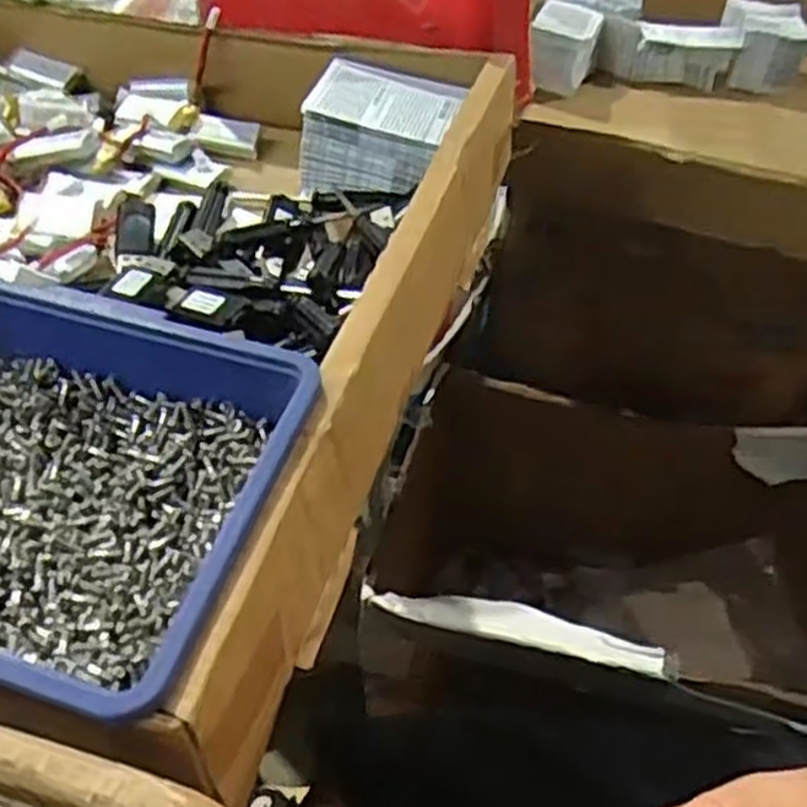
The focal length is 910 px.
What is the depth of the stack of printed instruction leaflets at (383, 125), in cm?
43.3
